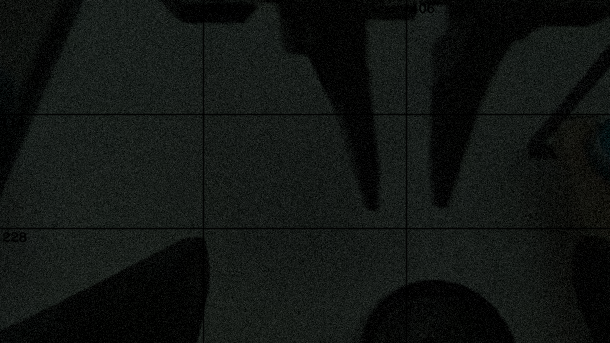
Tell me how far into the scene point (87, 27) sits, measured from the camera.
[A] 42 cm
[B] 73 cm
A
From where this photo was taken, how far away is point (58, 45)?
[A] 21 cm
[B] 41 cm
B
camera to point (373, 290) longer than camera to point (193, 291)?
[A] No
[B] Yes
B
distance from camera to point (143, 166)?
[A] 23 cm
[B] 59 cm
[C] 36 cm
C
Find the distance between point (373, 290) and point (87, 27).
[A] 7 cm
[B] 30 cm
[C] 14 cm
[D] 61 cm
B
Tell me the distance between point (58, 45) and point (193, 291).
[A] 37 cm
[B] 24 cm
A
